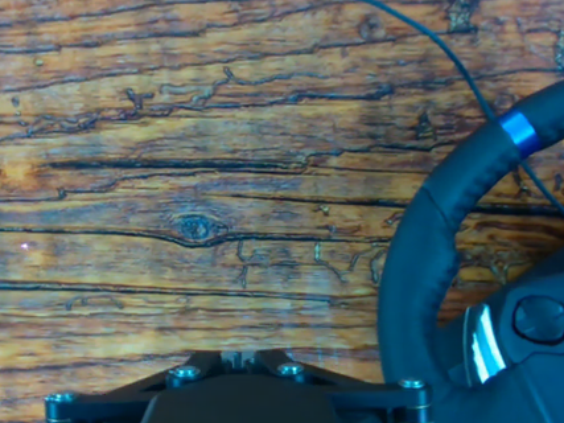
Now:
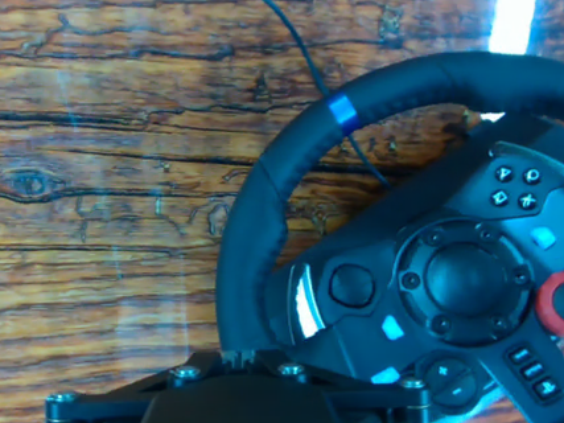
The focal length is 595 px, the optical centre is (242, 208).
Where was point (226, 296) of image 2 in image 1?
[388, 328]
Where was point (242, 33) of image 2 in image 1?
[401, 71]
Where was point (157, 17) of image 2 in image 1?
[315, 62]
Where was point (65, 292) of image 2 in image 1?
[226, 340]
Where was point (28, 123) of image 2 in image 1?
[195, 170]
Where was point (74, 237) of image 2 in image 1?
[235, 282]
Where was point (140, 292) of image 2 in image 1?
[300, 344]
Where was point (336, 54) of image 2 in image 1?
[507, 85]
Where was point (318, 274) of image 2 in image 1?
[499, 309]
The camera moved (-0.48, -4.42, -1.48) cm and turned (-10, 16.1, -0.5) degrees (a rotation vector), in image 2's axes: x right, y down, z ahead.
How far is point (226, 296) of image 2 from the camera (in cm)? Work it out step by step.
Match in image 1: (388, 328)
Lens distortion: small
Without the rotation = (388, 328) rotated by (10, -16.1, 0.5) degrees = (216, 221)
Shift in y = 221 - 296 = -75 px
Pixels from centre = 221 - 208 = 13 px
Depth = (focal length * move down - pixels from centre * move ahead) / shift = (595 * (-4.42) - 13 * (-1.48)) / (-75) = (-2629.9 - (-19.24)) / (-75) = -2610.66 / (-75) = 34.8 cm
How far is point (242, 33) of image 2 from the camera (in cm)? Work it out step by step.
Match in image 1: (401, 71)
Lens distortion: small
Without the rotation = (401, 71) rotated by (10, -16.1, 0.5) degrees = (235, -37)
Shift in y = -37 - 33 = -70 px
Pixels from centre = -37 - 208 = -245 px
Depth = (focal length * move down - pixels from centre * move ahead) / shift = (595 * (-4.42) - (-245) * (-1.48)) / (-70) = (-2629.9 - 362.6) / (-70) = -2992.5 / (-70) = 42.8 cm
